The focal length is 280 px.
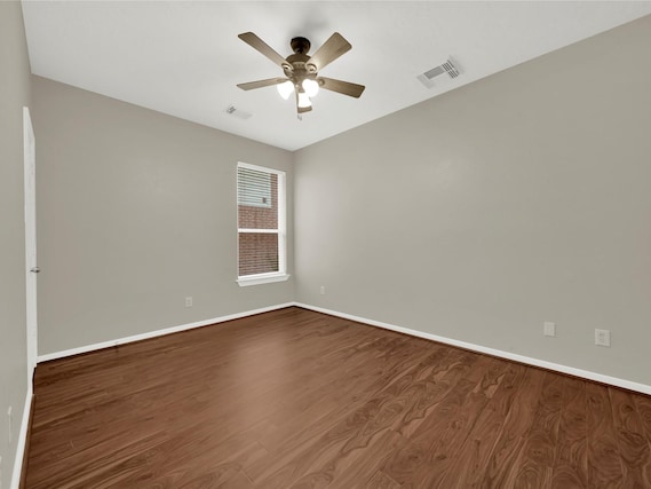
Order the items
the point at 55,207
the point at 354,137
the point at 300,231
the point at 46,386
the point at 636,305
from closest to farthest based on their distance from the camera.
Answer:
the point at 636,305 → the point at 46,386 → the point at 55,207 → the point at 354,137 → the point at 300,231

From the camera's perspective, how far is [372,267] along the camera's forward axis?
3.79 metres

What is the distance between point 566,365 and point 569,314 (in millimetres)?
435

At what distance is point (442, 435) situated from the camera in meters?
1.64

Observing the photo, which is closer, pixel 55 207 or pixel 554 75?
pixel 554 75

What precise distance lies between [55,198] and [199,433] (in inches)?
106

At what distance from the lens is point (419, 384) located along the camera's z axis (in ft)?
7.29

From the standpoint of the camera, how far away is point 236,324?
3.94 m

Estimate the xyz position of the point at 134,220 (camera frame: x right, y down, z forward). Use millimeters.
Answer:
(-2160, -273, 3343)

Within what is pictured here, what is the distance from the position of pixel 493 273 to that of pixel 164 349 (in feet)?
11.4

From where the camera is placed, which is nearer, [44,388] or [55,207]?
[44,388]

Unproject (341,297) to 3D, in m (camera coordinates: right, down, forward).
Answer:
(0.25, 0.78, 4.19)

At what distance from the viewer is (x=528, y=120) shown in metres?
2.47

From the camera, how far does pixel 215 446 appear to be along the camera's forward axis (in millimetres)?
1627

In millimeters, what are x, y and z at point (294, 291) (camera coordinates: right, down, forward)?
(-521, 821, 4997)

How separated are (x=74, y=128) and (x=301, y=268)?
127 inches

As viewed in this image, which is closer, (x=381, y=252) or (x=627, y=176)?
(x=627, y=176)

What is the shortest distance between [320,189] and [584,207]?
3.19 m

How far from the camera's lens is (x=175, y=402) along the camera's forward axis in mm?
2087

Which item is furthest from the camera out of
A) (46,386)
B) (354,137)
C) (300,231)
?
(300,231)

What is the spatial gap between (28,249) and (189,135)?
2.19 meters

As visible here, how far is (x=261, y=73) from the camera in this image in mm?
2713

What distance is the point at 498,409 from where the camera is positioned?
73.2 inches
